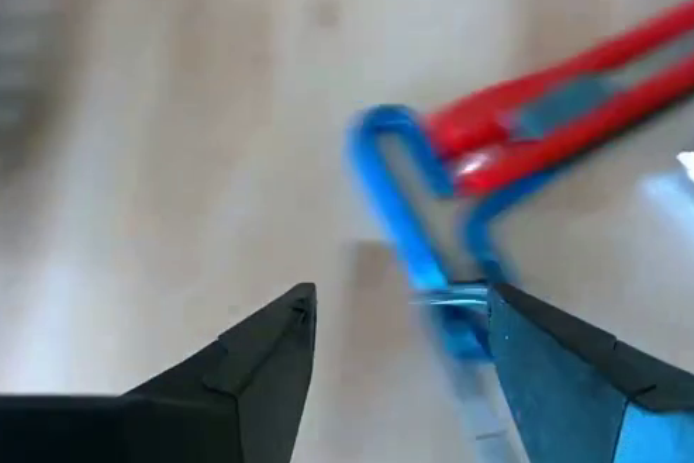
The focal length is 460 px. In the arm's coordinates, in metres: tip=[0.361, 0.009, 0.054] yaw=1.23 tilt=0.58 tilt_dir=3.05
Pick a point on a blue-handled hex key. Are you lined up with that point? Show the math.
Blue-handled hex key: at (408, 235)
Going straight down, the gripper lands at: (421, 311)
Error right in the image ~ -0.003 m
Error up in the image ~ 0.027 m
Image right, in the arm's axes = (cos(yaw), sin(yaw)) = (cos(1.23), sin(1.23)) = (0.334, 0.942)
Image up, in the arm's axes = (-sin(yaw), cos(yaw)) = (-0.942, 0.334)
Move = error right * image right + error up * image up = -0.003 * (0.334, 0.942) + 0.027 * (-0.942, 0.334) = (-0.026, 0.006) m
Goal = tip + move = (0.361, 0.009) + (-0.026, 0.006) = (0.335, 0.015) m
Length of the move = sqrt((-0.026)**2 + 0.006**2) = 0.027 m
Lined up (within 0.02 m)? 0.027 >= 0.02, so no
